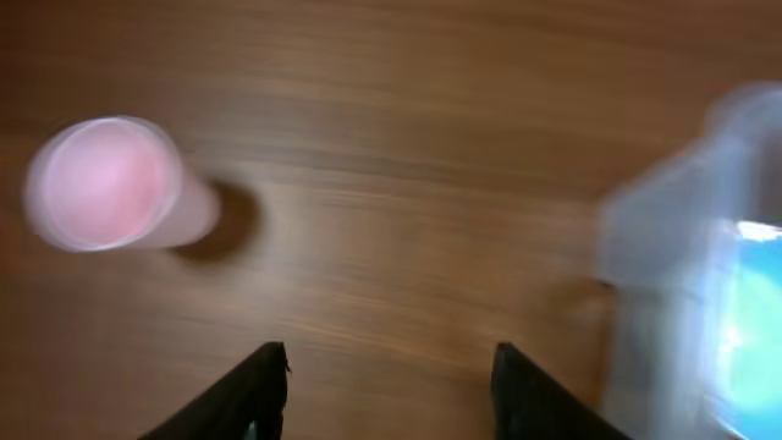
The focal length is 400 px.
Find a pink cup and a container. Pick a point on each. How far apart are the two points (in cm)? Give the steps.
Pink cup: pixel (104, 183), depth ≈ 26.2 cm
Container: pixel (661, 281), depth ≈ 28.8 cm
Offset across the image ≈ 39.5 cm
Depth offset = 28.8 − 26.2 = 2.6 cm
Distance = √(offset across the image² + depth offset²) = √(39.5² + 2.6²) = 39.6 cm
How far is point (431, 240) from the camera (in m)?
0.297
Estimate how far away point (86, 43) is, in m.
0.326
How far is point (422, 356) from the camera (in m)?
0.285
